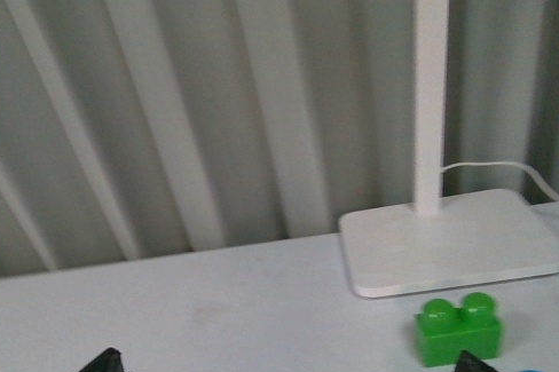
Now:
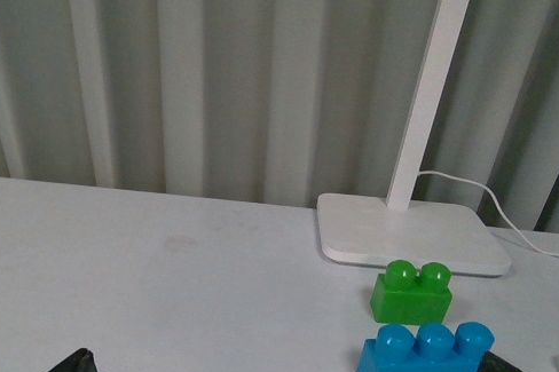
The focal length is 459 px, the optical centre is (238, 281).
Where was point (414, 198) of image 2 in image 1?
[445, 195]
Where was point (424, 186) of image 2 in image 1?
[454, 177]
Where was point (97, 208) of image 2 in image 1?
[124, 288]
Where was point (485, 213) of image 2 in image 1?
[530, 191]
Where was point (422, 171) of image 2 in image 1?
[445, 166]
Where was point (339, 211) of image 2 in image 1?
[364, 233]
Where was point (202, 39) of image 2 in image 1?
[181, 97]
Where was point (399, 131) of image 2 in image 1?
[411, 129]
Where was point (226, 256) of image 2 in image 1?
[255, 317]
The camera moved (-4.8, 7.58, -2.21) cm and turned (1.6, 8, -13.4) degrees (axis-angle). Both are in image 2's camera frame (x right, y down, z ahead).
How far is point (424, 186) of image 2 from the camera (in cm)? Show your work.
Same point in image 1: (454, 177)
Lens distortion: small
With the camera's turn undone = (454, 177) rotated by (-1.6, -8, 13.4) degrees = (395, 238)
Disparity in y = 238 - 186 = 52 px
Pixels from centre = 238 - 281 = -43 px
Depth = (focal length · move down - pixels from centre · move ahead) / disparity = (459 · 7.58 - (-43) · (-2.21)) / 52 = (3479.22 - 95.03) / 52 = 3384.19 / 52 = 65.1 cm
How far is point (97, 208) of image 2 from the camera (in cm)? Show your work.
Same point in image 1: (124, 288)
Lens distortion: small
With the camera's turn undone = (124, 288) rotated by (-1.6, -8, 13.4) degrees = (54, 266)
Disparity in y = 266 - 208 = 58 px
Pixels from centre = 266 - 281 = -15 px
Depth = (focal length · move down - pixels from centre · move ahead) / disparity = (459 · 7.58 - (-15) · (-2.21)) / 58 = (3479.22 - 33.15) / 58 = 3446.07 / 58 = 59.4 cm
